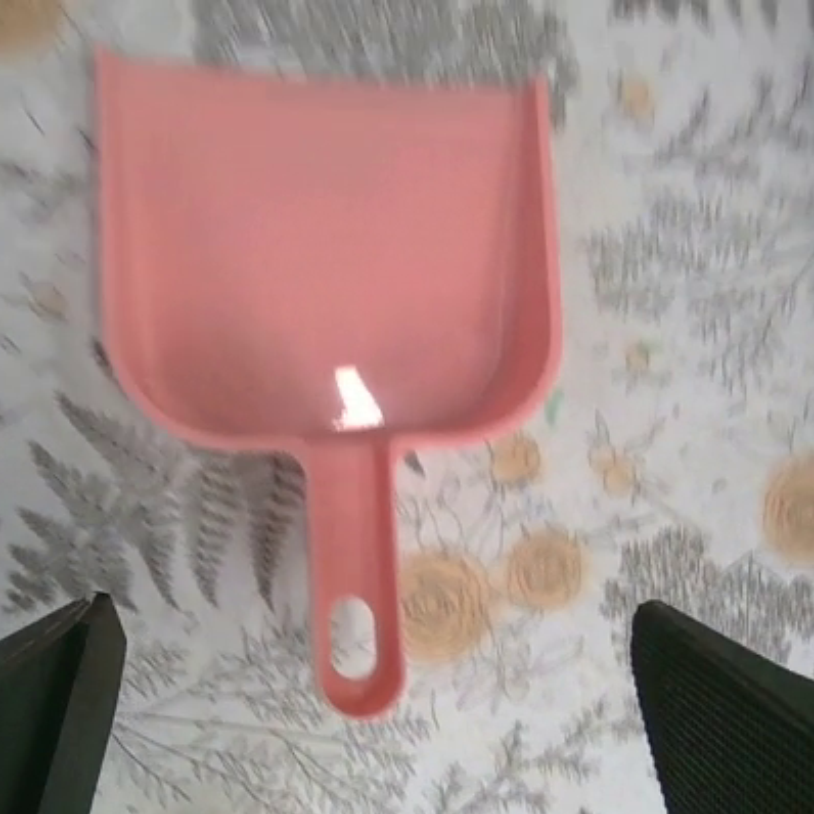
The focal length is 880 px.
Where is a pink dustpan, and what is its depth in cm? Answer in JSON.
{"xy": [334, 281], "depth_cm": 29.0}
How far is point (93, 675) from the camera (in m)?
0.134
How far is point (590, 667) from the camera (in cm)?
31.1
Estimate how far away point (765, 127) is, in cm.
31.8
